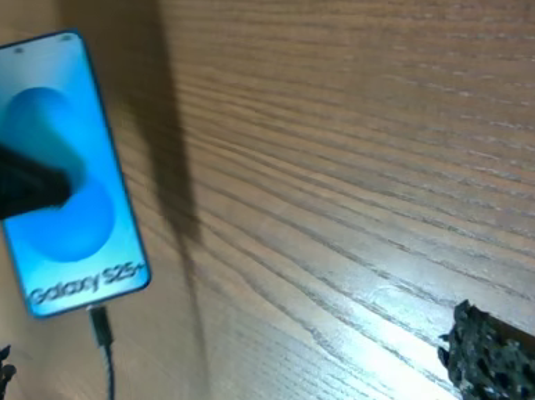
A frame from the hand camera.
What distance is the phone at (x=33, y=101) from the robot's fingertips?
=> 209 millimeters
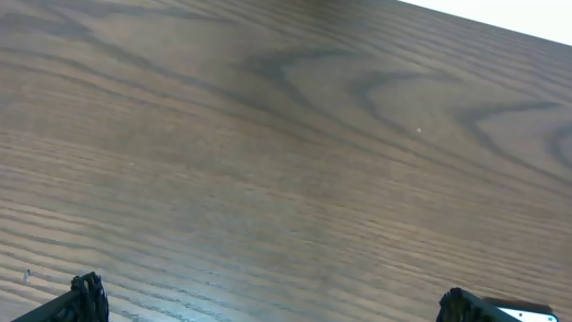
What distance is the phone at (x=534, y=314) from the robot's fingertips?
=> 344 millimeters
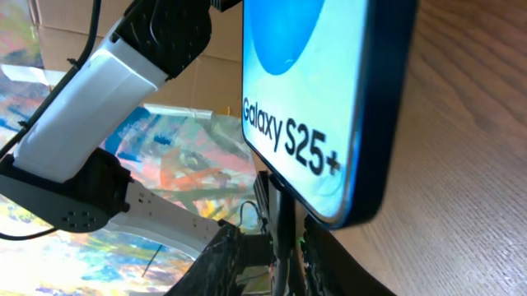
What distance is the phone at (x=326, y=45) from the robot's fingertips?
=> 71 millimeters
